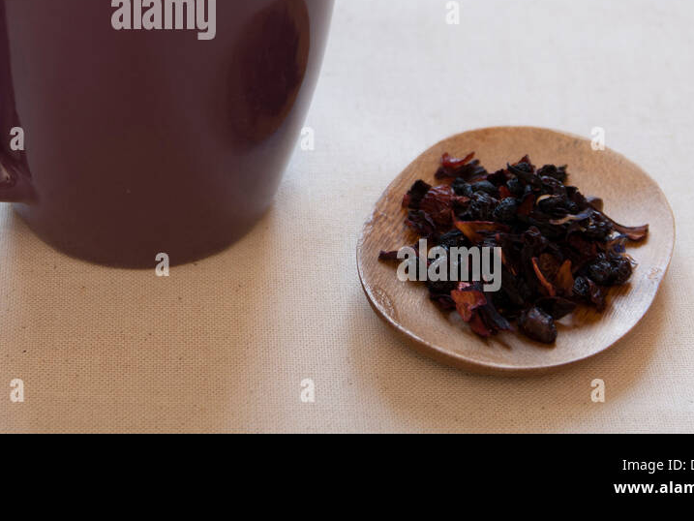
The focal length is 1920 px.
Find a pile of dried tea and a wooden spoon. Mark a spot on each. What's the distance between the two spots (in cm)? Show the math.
Pile of dried tea: pixel (525, 240), depth: about 41.1 cm
Wooden spoon: pixel (575, 326), depth: about 40.6 cm
Offset across the image: about 2.0 cm
Depth offset = 41.1 - 40.6 = 0.5 cm
Total distance = sqrt(offset across the image^2 + depth offset^2) = sqrt(2.0^2 + 0.5^2) = 2.1 cm
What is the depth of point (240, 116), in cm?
39.7
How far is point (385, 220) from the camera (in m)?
0.429
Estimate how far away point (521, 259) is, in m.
0.410
